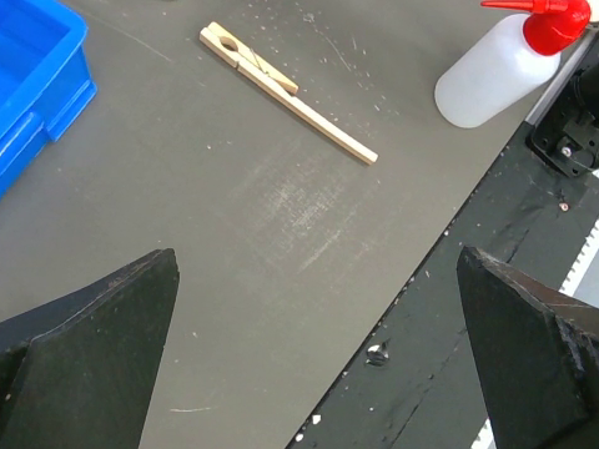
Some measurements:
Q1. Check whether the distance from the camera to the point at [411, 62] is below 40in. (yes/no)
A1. Yes.

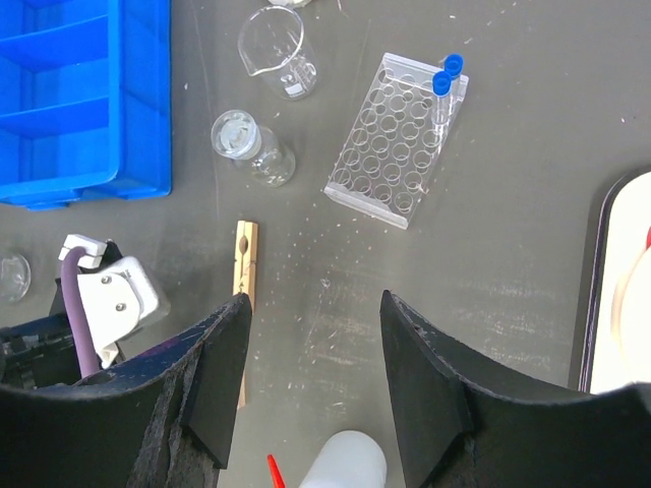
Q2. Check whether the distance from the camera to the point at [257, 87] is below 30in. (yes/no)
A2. Yes.

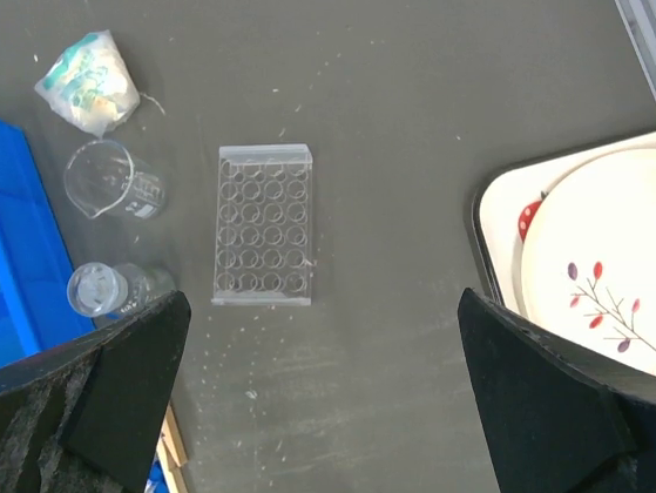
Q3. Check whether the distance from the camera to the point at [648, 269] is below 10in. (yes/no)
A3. No.

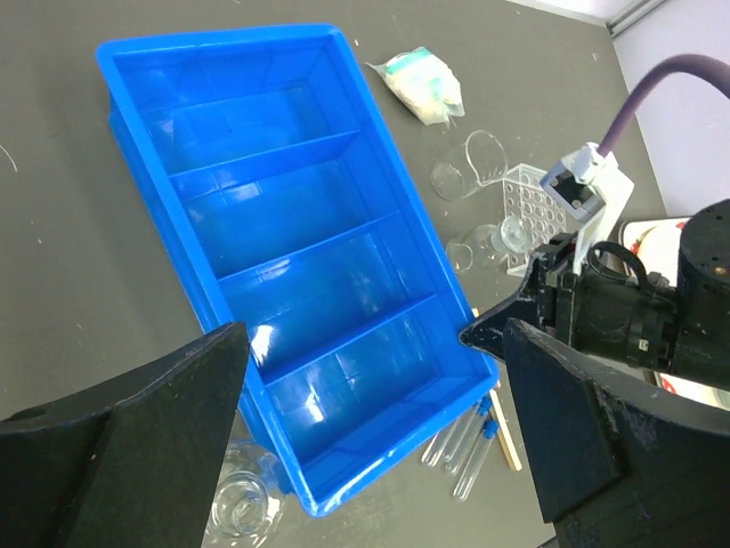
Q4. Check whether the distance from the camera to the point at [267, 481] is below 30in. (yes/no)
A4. Yes.

